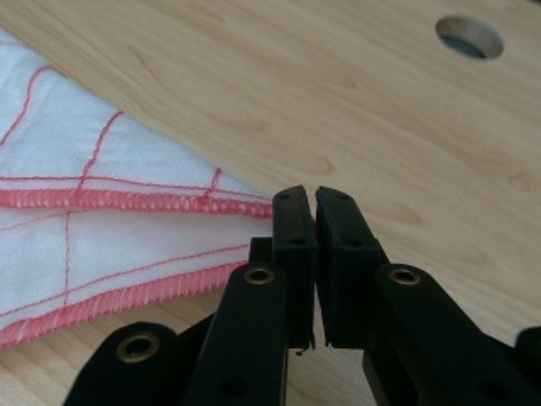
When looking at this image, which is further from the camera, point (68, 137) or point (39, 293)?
point (68, 137)

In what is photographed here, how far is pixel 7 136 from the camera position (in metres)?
0.171

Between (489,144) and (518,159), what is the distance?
17 millimetres

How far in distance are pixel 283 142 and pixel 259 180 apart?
0.027m

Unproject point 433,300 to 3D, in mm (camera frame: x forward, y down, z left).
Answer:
(65, 17, -29)

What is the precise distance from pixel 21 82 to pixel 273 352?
20.4 cm

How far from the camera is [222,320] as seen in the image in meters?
0.061

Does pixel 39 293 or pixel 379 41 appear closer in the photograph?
pixel 39 293

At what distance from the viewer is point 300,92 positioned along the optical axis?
0.211 metres

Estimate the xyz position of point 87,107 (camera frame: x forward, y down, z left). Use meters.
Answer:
(0.184, -0.048, 0.092)

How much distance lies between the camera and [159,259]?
0.148 metres

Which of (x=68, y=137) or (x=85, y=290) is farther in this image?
(x=68, y=137)

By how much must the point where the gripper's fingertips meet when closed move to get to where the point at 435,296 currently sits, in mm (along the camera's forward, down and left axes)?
(-46, 8, -20)

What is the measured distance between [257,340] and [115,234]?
0.110m

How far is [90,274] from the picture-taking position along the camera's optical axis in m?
0.133

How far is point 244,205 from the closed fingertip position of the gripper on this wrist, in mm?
51

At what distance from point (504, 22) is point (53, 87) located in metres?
0.307

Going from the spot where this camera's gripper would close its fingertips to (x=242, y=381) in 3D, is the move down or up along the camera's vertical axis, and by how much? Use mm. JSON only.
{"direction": "down", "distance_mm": 16}

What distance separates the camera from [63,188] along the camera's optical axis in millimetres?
155

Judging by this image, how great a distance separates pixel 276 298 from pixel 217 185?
0.102 metres

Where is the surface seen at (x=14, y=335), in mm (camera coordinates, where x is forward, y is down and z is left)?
(129, 47, 91)

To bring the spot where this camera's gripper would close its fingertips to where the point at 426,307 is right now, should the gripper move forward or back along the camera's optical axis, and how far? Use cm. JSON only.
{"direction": "back", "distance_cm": 4.9}

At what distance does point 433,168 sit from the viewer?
19.3 centimetres

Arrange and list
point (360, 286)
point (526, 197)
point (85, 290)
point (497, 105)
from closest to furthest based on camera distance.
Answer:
point (360, 286) → point (85, 290) → point (526, 197) → point (497, 105)

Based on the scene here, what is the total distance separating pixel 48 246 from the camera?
142 millimetres

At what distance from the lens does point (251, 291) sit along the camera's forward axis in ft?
0.226

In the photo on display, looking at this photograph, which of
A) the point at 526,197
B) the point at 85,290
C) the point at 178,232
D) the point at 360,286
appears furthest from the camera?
the point at 526,197
